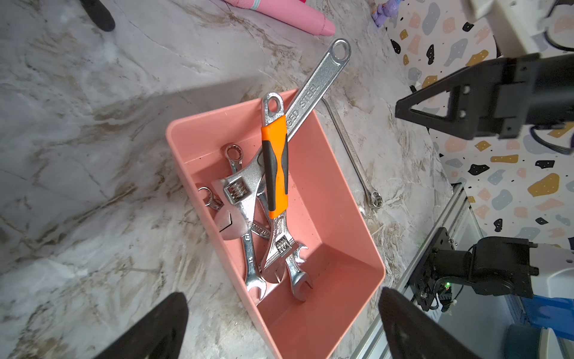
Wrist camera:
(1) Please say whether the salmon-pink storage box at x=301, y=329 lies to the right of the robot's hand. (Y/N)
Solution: Y
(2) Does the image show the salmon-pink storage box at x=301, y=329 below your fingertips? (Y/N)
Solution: Y
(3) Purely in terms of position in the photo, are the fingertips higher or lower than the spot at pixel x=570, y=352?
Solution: higher
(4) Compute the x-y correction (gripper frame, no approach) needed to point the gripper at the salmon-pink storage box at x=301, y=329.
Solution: right 2.0 cm, down 14.7 cm
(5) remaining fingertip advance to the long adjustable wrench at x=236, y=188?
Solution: 13.1 cm
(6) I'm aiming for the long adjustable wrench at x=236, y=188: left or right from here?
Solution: left
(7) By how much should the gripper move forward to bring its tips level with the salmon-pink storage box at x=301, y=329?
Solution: 7.0 cm
